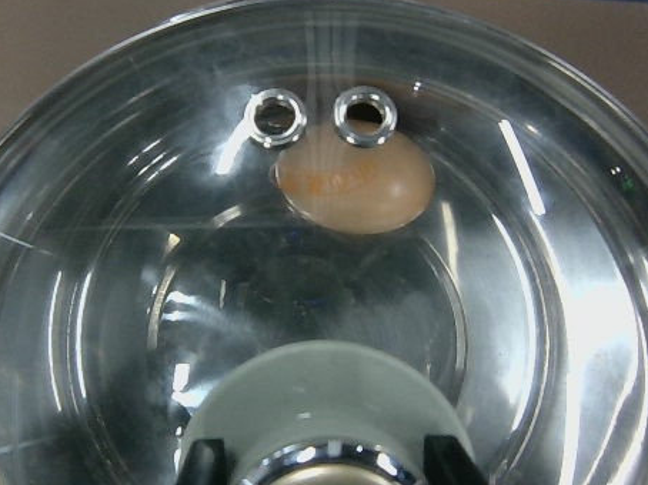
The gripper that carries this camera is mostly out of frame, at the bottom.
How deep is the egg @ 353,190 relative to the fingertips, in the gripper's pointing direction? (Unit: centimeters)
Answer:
8.1 centimetres
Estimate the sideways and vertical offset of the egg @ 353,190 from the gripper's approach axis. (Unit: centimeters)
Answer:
1.6 centimetres to the right; 6.7 centimetres up
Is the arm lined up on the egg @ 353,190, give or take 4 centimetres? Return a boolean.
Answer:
False
